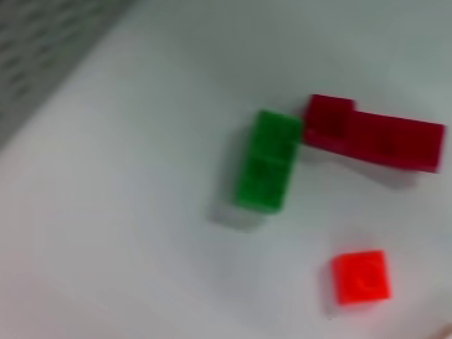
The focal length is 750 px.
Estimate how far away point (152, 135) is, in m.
0.252
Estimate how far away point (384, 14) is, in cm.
28.3
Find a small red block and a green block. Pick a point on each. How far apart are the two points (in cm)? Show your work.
Small red block: pixel (360, 273), depth ~ 24.2 cm
Green block: pixel (272, 153), depth ~ 24.8 cm
Gap across the image ~ 4.7 cm
Depth gap = 24.8 - 24.2 = 0.6 cm
Distance = sqrt(gap across the image**2 + depth gap**2) = sqrt(4.7**2 + 0.6**2) = 4.7 cm
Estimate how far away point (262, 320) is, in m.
0.240
